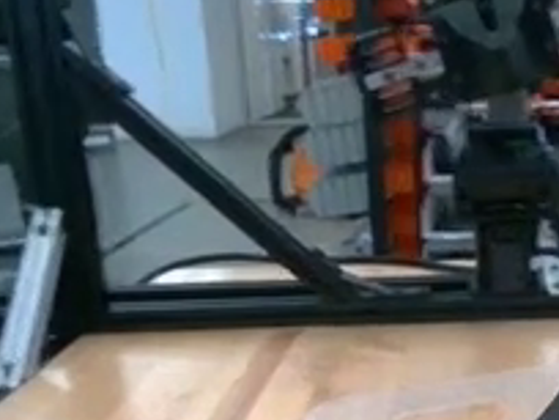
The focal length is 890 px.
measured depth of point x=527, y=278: 72 cm.
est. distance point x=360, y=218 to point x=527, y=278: 202 cm.
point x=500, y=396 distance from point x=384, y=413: 7 cm.
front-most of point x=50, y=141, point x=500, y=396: Point x=500, y=396.
